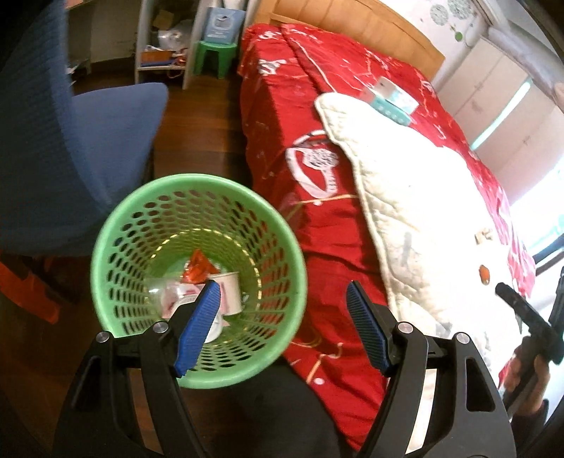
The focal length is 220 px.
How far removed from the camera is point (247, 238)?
36.5 cm

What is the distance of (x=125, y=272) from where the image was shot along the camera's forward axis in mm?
248

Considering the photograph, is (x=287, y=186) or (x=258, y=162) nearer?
(x=287, y=186)

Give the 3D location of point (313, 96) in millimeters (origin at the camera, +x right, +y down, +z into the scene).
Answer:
(78, -349, 502)

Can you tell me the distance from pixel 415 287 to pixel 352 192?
17.5 cm

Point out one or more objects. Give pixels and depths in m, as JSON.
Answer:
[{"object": "green basket", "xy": [106, 243], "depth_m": 0.197}]

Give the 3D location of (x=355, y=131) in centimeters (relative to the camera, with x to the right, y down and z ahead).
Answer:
(13.9, -18.4, 37.4)

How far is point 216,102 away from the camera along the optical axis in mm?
1115

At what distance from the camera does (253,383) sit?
23.2 centimetres

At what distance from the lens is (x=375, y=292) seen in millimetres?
259

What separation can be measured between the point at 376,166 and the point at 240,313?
0.367m

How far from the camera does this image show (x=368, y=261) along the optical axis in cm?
28.2

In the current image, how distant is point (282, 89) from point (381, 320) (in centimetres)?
62.5

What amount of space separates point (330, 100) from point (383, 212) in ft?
1.050

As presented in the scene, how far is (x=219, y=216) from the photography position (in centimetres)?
34.7

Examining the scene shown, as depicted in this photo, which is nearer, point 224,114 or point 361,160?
point 361,160

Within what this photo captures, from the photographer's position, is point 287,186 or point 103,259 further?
point 287,186

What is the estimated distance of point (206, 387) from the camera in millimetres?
175
